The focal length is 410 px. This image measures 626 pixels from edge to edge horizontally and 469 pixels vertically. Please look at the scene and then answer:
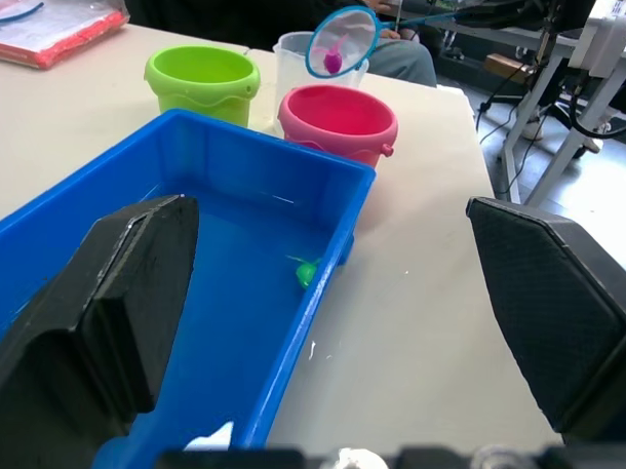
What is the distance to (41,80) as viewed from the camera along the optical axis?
1.642 feet

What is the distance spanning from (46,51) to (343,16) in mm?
415

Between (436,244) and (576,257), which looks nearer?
(576,257)

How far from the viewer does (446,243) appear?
374mm

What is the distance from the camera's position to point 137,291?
61 millimetres

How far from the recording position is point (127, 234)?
67mm

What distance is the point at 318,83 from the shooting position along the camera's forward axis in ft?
1.256

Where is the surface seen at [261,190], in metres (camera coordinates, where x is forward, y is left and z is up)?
(0.346, 0.044, 0.038)

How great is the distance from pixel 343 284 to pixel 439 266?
0.096m

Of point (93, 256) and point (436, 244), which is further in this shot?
point (436, 244)

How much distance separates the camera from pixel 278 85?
1.458ft

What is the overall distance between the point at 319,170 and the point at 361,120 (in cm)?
9.7

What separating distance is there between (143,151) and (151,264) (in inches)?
10.46

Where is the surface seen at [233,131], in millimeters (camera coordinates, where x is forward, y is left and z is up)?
(324, 64, 83)

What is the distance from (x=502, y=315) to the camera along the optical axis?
3.35 inches

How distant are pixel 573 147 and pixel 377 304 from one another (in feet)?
4.333

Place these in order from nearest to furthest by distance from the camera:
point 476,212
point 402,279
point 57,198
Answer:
point 476,212
point 57,198
point 402,279

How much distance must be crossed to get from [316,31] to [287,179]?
16.1 cm

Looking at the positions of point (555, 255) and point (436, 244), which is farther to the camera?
point (436, 244)

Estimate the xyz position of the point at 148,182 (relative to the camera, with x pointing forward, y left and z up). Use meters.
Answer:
(0.324, 0.134, 0.043)

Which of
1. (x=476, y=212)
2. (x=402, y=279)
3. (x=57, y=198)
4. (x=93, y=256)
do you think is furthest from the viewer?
(x=402, y=279)

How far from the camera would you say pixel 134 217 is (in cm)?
7.1

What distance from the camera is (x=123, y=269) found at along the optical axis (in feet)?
0.198
